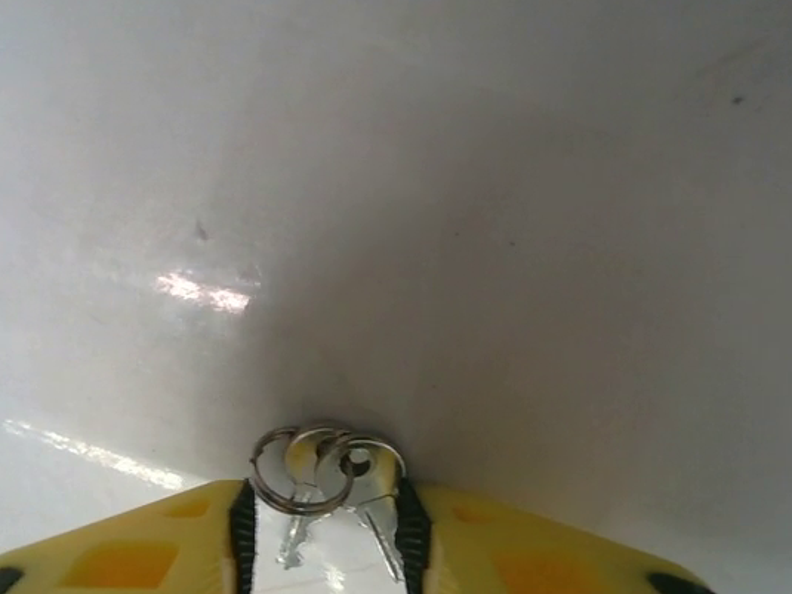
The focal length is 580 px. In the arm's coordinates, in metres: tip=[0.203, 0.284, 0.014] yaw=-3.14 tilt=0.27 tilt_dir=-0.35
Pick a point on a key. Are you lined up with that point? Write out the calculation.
Key: pixel (376, 467)
Spot straight below the gripper: (331, 508)
Offset right in the image ≈ 0.007 m
Offset up in the image ≈ 0.009 m
Image right, in the arm's axes = (cos(yaw), sin(yaw)) = (cos(-3.14), sin(-3.14)) = (-1.000, -0.002)
Image up, in the arm's axes = (-sin(yaw), cos(yaw)) = (0.002, -1.000)
Move = offset right * image right + offset up * image up = 0.007 * (-1.000, -0.002) + 0.009 * (0.002, -1.000) = (-0.007, -0.009) m
Goal = tip + move = (0.203, 0.284) + (-0.007, -0.009) = (0.196, 0.275) m
Length of the move = sqrt((-0.007)^2 + (-0.009)^2) = 0.011 m
Lined up (within 0.02 m)? 0.011 < 0.02, so yes
